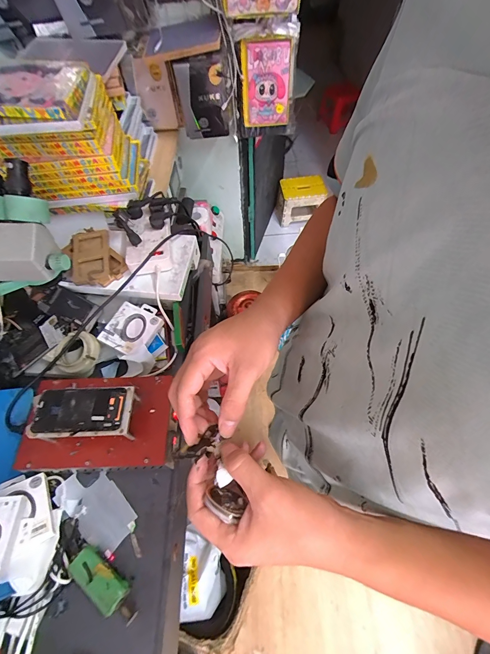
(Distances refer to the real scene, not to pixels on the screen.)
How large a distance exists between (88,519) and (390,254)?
2.089ft

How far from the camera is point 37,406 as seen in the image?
521 millimetres

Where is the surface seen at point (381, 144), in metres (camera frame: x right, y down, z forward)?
(0.096, -0.128, 0.215)

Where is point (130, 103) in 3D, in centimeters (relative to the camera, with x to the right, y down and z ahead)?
(-35.5, -69.3, 95.2)

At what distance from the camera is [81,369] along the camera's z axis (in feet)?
2.14

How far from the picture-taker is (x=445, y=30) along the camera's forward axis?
7.09 inches

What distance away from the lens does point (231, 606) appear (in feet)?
2.86

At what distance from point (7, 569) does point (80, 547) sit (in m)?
0.10

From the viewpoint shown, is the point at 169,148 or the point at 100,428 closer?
the point at 100,428

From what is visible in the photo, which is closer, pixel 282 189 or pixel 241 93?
pixel 241 93

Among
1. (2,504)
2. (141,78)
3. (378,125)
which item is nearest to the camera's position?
(378,125)

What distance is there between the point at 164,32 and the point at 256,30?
0.27 metres

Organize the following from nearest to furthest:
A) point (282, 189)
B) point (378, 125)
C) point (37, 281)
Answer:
point (378, 125) < point (37, 281) < point (282, 189)

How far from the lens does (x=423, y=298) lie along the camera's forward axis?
18.6 centimetres

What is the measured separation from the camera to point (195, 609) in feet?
2.78

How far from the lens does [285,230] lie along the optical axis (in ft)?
6.58

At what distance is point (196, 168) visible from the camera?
4.174 feet

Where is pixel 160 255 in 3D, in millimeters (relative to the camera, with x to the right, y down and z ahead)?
(-193, -164, 706)

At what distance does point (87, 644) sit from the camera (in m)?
0.46

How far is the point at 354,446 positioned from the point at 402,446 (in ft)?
0.19

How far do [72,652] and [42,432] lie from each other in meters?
0.33

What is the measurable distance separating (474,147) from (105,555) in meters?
0.69

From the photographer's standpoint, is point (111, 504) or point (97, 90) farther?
point (97, 90)
